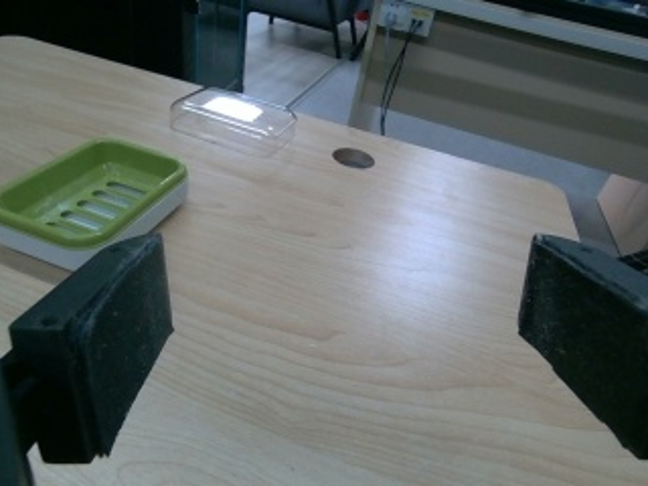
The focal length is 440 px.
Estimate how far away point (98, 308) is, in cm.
6.8
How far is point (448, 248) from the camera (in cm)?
39.4
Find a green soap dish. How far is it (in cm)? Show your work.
Position in the image: (94, 199)
Edges: (6, 244), (173, 158)
Apparent size = sqrt((173 - 6)**2 + (244 - 158)**2) = 188 px
Real size ~ 13.6 cm
Depth = focal length * real size / apparent size = 440 * 13.6 / 188 = 31.8 cm
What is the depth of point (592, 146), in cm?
135.8
